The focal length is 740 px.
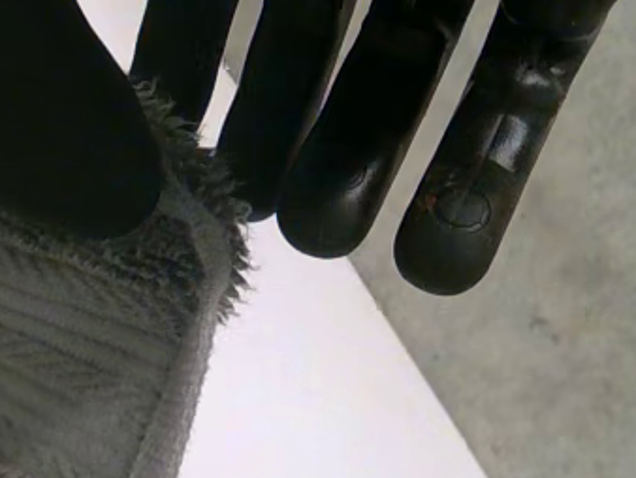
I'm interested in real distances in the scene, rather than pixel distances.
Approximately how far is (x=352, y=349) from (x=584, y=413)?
21.9 cm

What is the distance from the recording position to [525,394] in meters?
0.644

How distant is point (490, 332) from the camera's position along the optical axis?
0.644m

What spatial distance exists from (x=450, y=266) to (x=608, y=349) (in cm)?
55.0

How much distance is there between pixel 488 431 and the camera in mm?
657

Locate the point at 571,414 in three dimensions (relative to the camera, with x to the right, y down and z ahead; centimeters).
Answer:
(20.7, 14.6, 63.7)

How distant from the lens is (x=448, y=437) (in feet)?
2.058

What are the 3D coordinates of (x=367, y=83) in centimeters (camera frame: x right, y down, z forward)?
(0.8, -2.7, 13.2)

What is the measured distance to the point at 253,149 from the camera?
140 mm

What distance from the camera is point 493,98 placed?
0.407ft

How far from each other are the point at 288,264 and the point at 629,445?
0.323 m

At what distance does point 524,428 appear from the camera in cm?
64.9

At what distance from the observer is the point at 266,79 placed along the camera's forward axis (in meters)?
0.141

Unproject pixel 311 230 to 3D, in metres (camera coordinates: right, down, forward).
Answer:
(-0.001, -0.001, 0.128)

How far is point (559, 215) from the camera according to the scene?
2.022 ft

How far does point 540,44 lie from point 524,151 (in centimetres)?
1.7
